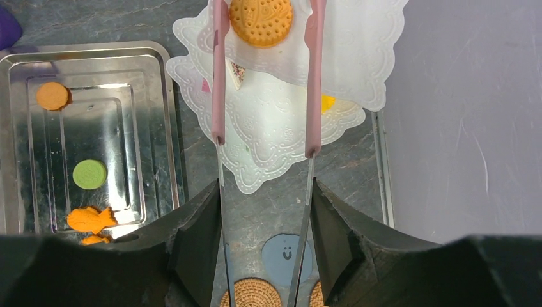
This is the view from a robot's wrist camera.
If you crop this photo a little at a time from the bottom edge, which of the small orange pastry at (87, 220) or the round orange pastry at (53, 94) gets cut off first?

The small orange pastry.

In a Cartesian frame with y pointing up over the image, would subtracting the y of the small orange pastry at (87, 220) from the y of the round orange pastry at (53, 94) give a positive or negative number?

Positive.

